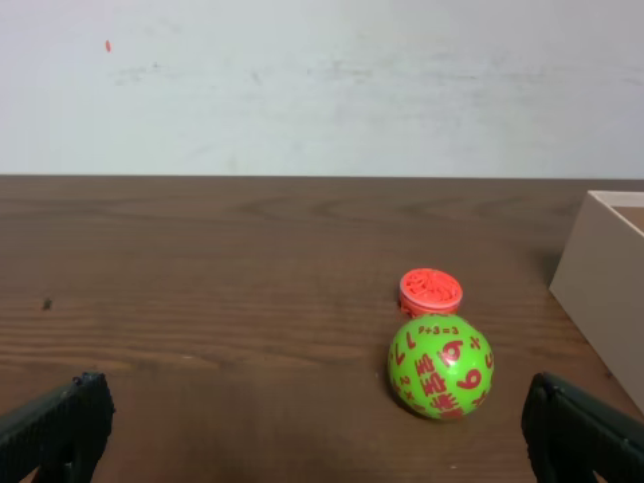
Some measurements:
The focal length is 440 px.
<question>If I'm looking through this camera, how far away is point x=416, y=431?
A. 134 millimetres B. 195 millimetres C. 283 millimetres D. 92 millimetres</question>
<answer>C</answer>
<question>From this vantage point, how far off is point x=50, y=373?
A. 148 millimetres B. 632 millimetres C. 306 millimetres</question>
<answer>C</answer>
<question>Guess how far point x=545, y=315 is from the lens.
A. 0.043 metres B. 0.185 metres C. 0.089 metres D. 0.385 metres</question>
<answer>D</answer>
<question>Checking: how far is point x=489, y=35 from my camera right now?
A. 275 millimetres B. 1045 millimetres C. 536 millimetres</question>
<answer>C</answer>
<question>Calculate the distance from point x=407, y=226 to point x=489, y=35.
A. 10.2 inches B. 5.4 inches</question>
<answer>A</answer>
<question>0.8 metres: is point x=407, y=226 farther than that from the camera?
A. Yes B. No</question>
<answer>B</answer>
